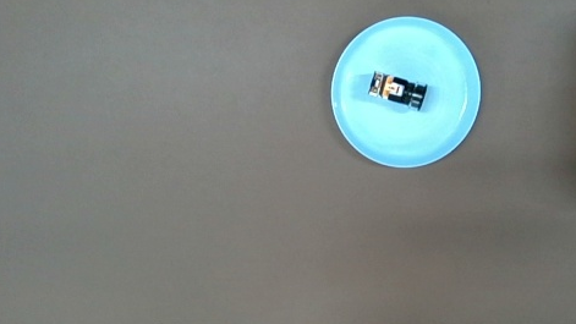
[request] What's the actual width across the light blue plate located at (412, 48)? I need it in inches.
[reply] 7.3in
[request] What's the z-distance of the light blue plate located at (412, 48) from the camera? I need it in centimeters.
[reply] Depth: 59.1cm.
